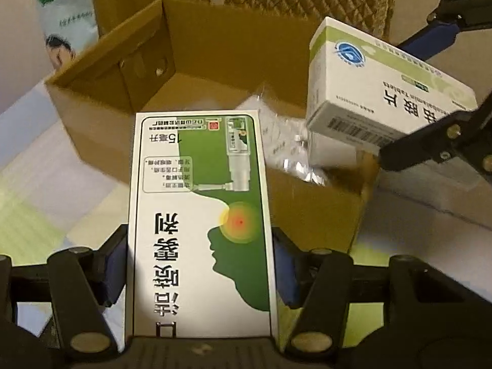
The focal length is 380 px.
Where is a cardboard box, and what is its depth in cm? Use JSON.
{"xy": [200, 277], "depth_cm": 13.0}
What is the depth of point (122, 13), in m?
0.763
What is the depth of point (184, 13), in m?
0.483
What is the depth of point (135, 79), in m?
0.494
